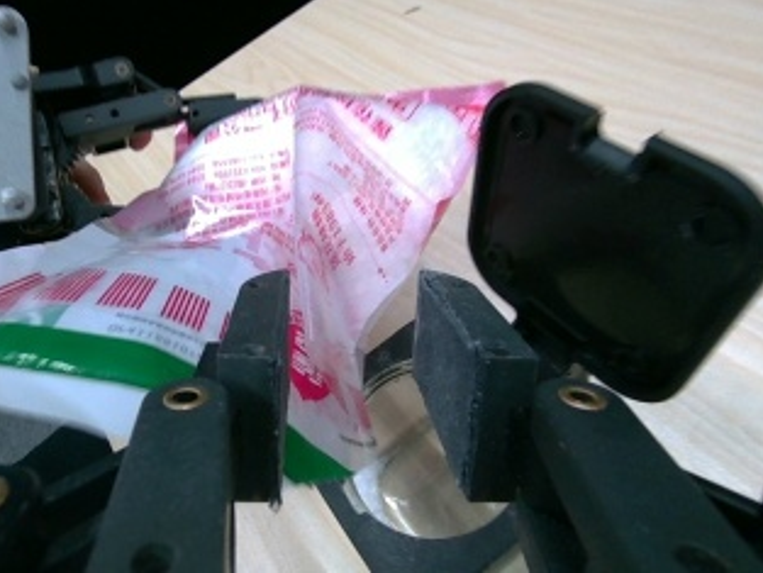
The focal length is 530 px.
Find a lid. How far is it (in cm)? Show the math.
Location: (620, 232)
Edges: (475, 181), (739, 313)
Span in the image = sqrt((739 - 475)^2 + (313 - 181)^2) = 295 px
Physical span ≈ 7.1 cm
Distance from the camera = focal length * physical span / span in the image = 530 * 7.1 / 295 = 12.8 cm
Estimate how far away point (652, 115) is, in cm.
31.1
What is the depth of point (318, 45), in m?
0.465
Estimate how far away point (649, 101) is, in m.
0.318
